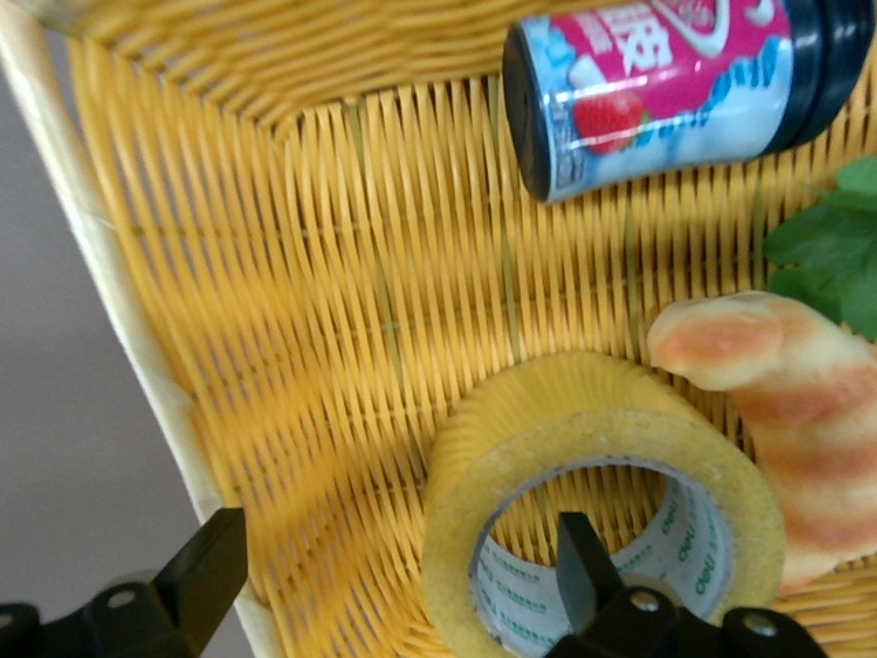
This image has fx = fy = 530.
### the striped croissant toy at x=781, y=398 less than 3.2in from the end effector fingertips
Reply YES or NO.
NO.

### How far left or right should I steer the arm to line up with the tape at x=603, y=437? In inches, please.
Maybe 2.2in right.

